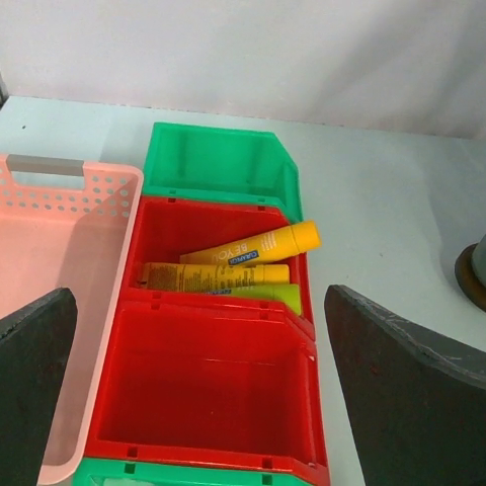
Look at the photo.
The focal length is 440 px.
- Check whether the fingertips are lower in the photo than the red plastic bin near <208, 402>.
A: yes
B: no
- B
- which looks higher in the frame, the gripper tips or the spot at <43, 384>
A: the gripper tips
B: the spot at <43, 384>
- A
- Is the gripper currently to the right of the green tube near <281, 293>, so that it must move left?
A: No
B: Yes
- A
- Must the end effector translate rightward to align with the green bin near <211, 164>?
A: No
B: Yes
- B
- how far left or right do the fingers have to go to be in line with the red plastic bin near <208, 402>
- 0.6 centimeters right.
